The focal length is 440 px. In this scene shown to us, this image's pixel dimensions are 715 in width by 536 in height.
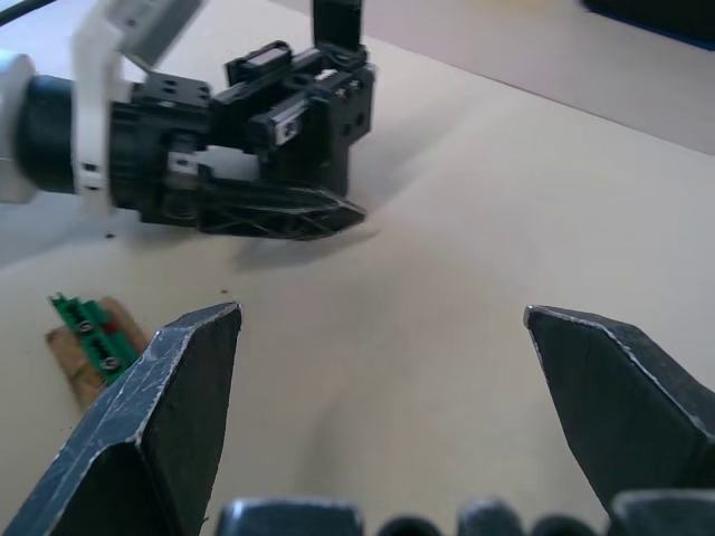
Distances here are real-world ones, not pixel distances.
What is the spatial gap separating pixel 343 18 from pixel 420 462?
0.621 feet

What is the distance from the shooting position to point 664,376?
6.6 centimetres

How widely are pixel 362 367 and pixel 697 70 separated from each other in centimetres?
36.5

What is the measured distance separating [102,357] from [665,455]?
17.6cm

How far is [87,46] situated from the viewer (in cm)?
14.5

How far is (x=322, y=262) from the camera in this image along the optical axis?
198 millimetres

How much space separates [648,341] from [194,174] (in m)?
0.16

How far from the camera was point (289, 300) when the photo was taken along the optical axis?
18.4cm

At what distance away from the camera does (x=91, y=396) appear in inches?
6.09

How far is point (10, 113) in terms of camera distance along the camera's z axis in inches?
6.26

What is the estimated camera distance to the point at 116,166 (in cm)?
16.8

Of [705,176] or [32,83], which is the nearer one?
[32,83]

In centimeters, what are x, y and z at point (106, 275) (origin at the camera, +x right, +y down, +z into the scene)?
(-11.2, 0.5, 19.3)

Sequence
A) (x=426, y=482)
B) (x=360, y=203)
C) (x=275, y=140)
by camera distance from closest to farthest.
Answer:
(x=426, y=482), (x=275, y=140), (x=360, y=203)

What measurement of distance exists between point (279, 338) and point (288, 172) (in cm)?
7.4

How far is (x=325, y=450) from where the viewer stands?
0.14 m

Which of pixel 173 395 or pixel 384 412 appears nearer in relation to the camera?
pixel 173 395

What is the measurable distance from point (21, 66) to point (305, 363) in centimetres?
15.8

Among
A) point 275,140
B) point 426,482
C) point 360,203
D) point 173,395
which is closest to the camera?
point 173,395

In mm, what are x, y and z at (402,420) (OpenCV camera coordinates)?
(16, 55, 152)

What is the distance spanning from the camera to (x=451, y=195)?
0.23 metres

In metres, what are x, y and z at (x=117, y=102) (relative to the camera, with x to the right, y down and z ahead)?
(-0.092, -0.062, 0.165)

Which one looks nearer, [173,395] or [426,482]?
[173,395]
